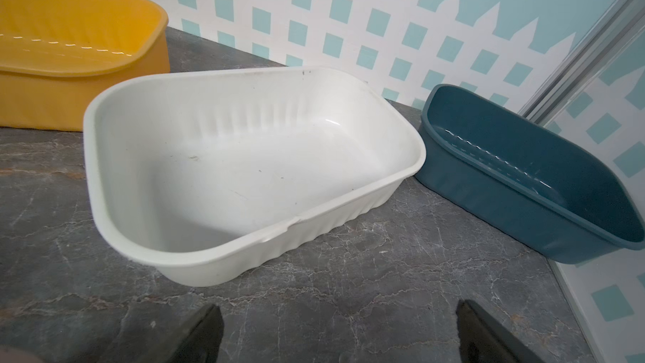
- how far left right up down to get on the yellow plastic tray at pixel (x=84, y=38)
A: 12.3 inches left, then 4.2 inches down
B: 12.3 inches right, then 4.2 inches down
C: 12.3 inches left, then 4.2 inches up
D: 12.3 inches right, then 4.2 inches up
- C
- Tell me which way, left or right, the TCP should go for the white bin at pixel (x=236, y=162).
A: left
B: right
- A
- how far ahead of the gripper tips is the yellow plastic tray along its axis
A: 30.0 inches
B: 6.4 inches
C: 10.7 inches
D: 17.9 inches
- C
